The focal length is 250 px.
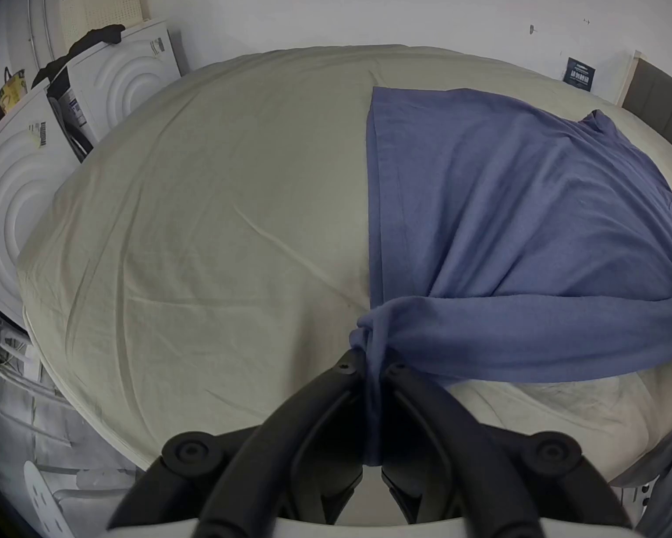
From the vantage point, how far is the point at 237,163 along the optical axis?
10.52 inches

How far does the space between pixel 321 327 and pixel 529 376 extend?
136mm

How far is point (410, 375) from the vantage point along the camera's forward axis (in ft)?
0.279

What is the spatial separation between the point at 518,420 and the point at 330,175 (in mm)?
252

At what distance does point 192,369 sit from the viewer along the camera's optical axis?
0.487 ft

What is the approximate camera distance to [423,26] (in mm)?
601

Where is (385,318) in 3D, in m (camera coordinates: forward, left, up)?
(0.124, -0.025, -0.025)

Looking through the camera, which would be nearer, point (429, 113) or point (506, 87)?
point (429, 113)

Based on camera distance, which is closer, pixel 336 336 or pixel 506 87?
pixel 336 336

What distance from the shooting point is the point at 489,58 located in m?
0.546

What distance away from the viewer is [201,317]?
0.169 metres

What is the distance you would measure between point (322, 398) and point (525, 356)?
123 millimetres

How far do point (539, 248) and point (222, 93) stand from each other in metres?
0.640

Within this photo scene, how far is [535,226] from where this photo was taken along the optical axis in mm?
159

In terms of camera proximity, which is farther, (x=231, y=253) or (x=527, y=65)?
(x=527, y=65)

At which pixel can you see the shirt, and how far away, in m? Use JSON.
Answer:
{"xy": [518, 200], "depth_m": 0.179}

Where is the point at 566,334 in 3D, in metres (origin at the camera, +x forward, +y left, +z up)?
(0.109, -0.143, -0.047)

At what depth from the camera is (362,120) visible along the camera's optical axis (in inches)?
11.23
